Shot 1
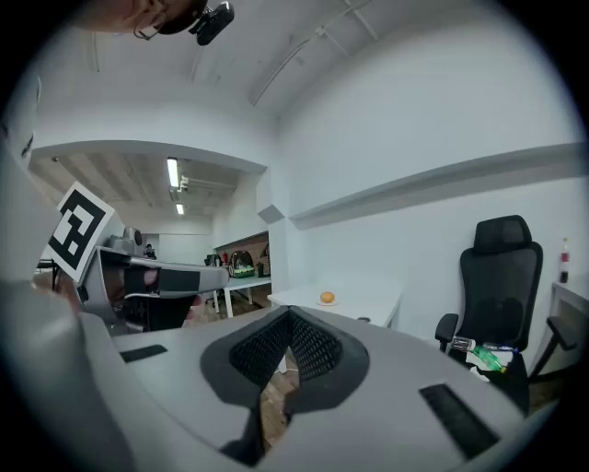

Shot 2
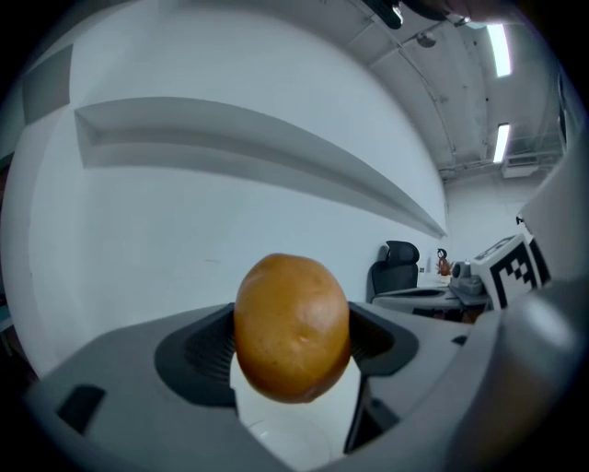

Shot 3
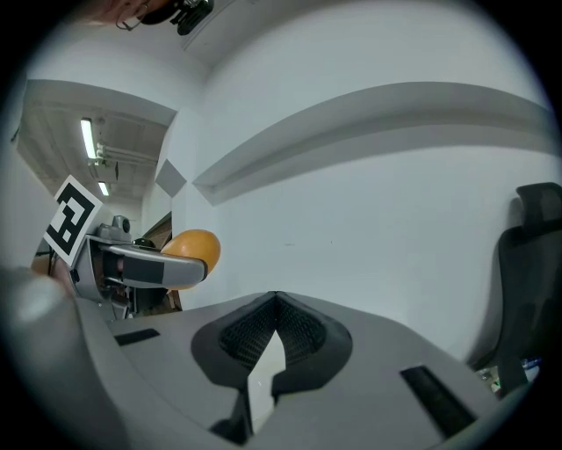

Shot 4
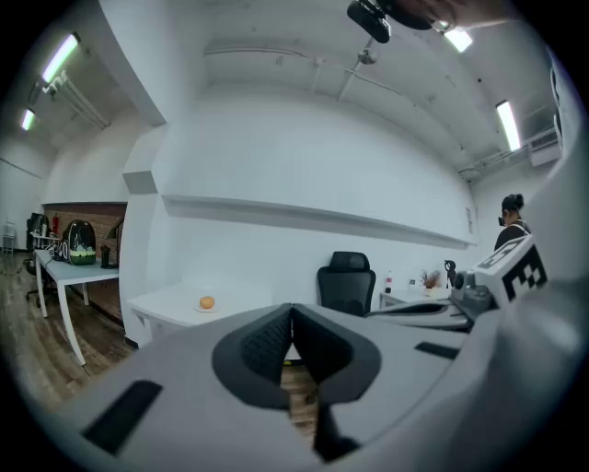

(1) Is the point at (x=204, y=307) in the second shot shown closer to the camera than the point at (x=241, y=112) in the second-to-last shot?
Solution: yes
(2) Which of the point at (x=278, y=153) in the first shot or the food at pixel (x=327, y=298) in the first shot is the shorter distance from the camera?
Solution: the food at pixel (x=327, y=298) in the first shot
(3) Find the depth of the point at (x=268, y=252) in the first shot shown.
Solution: 2.02 m
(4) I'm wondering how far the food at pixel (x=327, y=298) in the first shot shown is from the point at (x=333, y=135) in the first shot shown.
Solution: 1.34 m
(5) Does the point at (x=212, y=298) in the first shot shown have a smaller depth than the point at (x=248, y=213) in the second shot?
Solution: no
